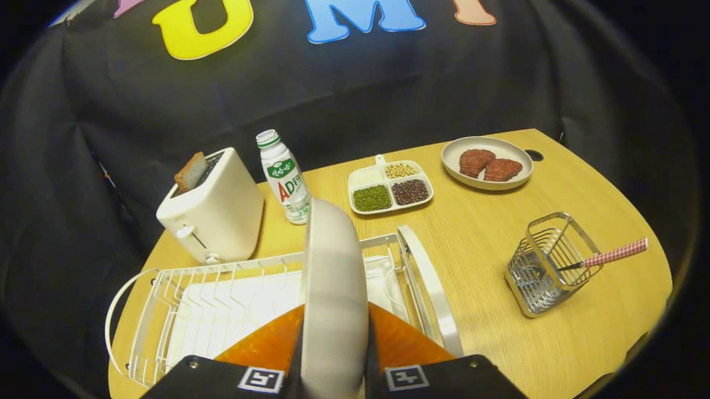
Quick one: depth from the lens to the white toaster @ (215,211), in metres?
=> roughly 0.330 m
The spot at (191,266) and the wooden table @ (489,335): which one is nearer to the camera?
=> the wooden table @ (489,335)
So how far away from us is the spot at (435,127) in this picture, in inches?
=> roughly 28.9 in
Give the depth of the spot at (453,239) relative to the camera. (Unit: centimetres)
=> roughly 34.1 cm
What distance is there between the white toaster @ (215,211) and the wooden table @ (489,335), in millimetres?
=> roughly 413 mm
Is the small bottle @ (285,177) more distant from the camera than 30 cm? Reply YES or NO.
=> YES
